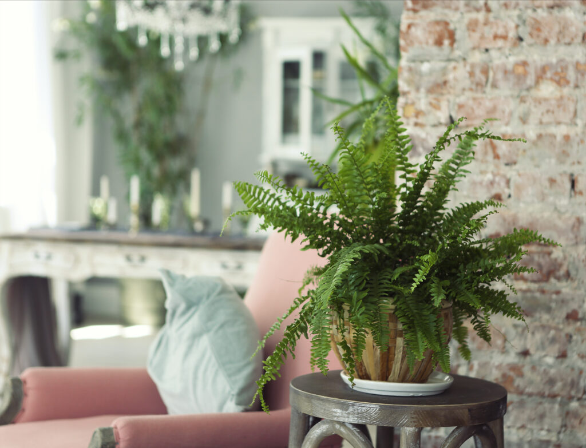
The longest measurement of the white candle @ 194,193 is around 0.8 feet.
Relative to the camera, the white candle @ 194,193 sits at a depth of 15.2 feet.
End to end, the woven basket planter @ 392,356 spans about 0.7 feet.
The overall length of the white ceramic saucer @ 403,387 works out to 0.7 feet.
